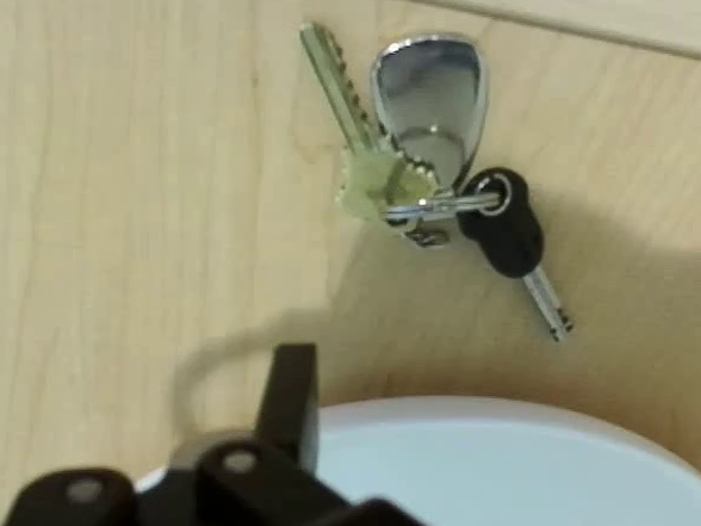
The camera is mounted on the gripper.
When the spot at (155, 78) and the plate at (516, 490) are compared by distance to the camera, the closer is the spot at (155, 78).
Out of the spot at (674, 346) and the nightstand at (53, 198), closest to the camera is the nightstand at (53, 198).
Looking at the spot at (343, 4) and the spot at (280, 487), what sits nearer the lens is the spot at (280, 487).
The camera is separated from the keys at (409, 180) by 21.2 centimetres.
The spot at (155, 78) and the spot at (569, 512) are 18.4 centimetres apart.
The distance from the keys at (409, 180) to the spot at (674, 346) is 9.9 centimetres.
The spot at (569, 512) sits 27.6 centimetres from the camera.
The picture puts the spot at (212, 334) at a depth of 23.6 centimetres.
